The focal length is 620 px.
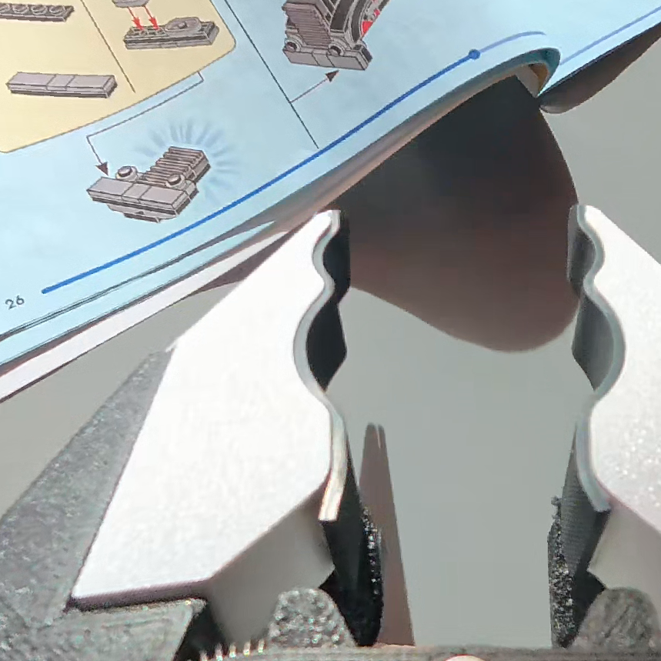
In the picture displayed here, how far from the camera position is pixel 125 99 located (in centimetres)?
18.3

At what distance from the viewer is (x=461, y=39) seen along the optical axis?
6.27 inches

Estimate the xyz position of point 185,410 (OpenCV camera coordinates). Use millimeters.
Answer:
(-18, 10, 89)

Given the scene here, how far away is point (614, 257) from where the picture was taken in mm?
104

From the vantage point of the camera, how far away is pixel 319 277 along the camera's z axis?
4.35 inches

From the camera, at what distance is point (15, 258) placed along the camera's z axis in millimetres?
172

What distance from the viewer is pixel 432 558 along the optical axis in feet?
0.509

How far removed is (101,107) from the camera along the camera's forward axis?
0.183 metres

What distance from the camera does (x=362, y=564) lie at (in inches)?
6.07

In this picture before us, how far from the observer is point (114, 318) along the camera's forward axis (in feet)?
0.554

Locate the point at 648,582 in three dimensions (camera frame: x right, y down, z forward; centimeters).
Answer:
(3.5, 2.7, 6.4)
